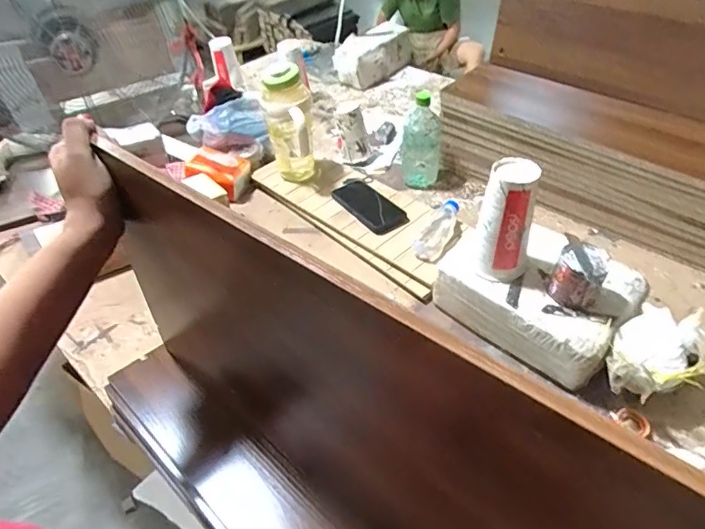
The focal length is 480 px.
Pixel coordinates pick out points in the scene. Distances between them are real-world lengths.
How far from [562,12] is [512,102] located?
19.3cm

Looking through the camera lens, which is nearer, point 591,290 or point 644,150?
point 591,290

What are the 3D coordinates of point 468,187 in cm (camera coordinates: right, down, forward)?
(26.0, -17.3, 107.8)

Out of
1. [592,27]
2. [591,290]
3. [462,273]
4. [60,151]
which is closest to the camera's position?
[60,151]

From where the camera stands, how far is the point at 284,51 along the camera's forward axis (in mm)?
1212

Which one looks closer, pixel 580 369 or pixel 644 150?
pixel 580 369

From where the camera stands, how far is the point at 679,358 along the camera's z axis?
62.6 cm

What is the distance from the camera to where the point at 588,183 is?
3.030ft

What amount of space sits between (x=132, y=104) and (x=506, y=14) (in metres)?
1.01

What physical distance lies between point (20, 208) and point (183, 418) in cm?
76.2

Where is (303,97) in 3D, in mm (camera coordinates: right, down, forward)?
(-100, -342, 988)

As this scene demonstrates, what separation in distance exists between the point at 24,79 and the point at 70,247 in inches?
39.89

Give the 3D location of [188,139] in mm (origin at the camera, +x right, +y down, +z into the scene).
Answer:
(-441, -335, 1293)

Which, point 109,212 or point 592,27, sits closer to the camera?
point 109,212

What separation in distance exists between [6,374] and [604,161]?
0.93 m

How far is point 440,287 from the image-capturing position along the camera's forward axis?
794 mm

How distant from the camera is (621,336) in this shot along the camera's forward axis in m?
0.66

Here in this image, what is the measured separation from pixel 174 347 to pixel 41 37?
0.72 meters

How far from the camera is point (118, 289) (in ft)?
2.96

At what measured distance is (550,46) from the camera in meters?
1.03

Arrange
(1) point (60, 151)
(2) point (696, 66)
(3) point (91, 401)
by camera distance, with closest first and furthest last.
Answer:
(1) point (60, 151), (2) point (696, 66), (3) point (91, 401)

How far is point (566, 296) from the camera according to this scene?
0.67m

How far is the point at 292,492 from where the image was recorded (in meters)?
0.53
